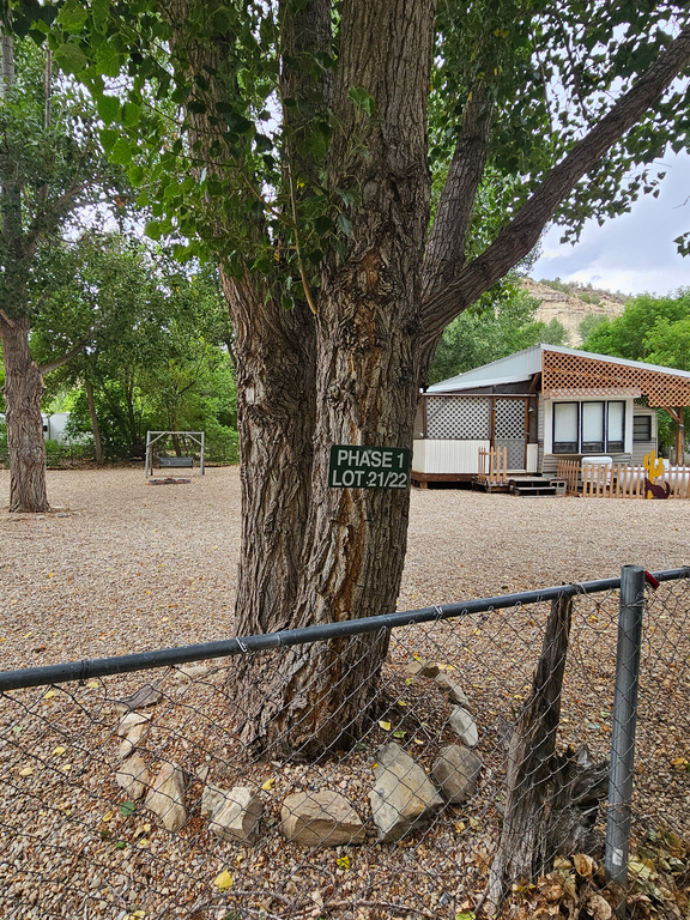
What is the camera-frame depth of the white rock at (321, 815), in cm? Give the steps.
Edge pixels: (280, 824), (363, 824)
Physical size across the view ≈ 28.5 cm
Size in the image = 363 − 280 = 83 px
Focal length ≈ 500 px
Distance from the camera = focal length × physical size / size in the image = 500 × 28.5 / 83 = 171.7 cm
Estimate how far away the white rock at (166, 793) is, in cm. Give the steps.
Edge pixels: (166, 762), (170, 831)
Physical size across the view ≈ 26.2 cm
Size in the image = √((170 − 166)² + (831 − 762)²) = 69 px
Distance from the camera = focal length × physical size / size in the image = 500 × 26.2 / 69 = 189.9 cm
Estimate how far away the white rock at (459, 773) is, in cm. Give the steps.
Edge pixels: (455, 743), (455, 804)
Physical size across the view ≈ 23.0 cm
Size in the image = 804 − 743 = 61 px
Distance from the camera = focal length × physical size / size in the image = 500 × 23.0 / 61 = 188.5 cm
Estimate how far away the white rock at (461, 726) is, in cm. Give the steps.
Edge pixels: (452, 711), (477, 743)
Physical size across the view ≈ 17.6 cm
Size in the image = √((477 − 452)² + (743 − 711)²) = 41 px
Distance from the camera = focal length × physical size / size in the image = 500 × 17.6 / 41 = 214.6 cm
